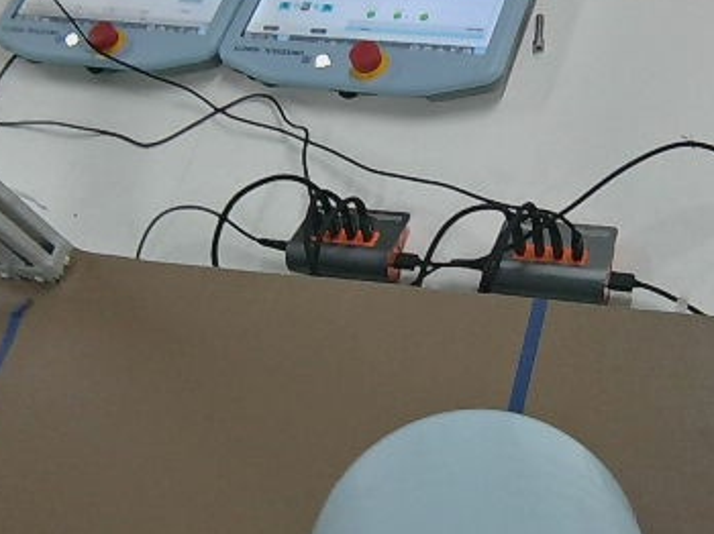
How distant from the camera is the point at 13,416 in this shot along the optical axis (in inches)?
27.82

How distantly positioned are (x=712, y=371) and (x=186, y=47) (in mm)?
629

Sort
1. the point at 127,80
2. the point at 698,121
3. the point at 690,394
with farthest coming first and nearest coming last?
the point at 127,80, the point at 698,121, the point at 690,394

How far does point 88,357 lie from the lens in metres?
0.712

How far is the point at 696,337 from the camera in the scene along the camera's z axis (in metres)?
0.570

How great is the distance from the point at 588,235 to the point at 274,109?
35.4cm

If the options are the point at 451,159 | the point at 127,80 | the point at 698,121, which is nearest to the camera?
the point at 698,121

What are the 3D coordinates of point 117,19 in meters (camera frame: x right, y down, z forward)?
(-0.253, -0.263, 1.021)

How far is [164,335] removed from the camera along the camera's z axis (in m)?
0.700

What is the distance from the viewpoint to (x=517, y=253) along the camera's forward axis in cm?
72.1

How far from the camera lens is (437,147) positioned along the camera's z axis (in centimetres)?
83.9

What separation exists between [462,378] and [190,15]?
1.833 feet

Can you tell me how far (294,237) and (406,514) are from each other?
0.646m

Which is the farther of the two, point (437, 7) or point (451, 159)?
point (437, 7)

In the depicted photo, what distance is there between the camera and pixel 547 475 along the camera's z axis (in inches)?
6.29

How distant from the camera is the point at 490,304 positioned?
2.057 ft

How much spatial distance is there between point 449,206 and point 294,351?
0.218m

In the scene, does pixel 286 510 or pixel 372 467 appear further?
pixel 286 510

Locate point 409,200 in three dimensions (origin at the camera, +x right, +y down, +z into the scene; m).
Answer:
(0.046, -0.058, 0.819)

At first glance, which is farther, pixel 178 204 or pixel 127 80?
pixel 127 80

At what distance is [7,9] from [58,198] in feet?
0.901

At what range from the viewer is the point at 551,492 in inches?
6.14

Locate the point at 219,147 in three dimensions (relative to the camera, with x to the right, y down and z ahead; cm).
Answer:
(-13.2, -11.5, 92.3)
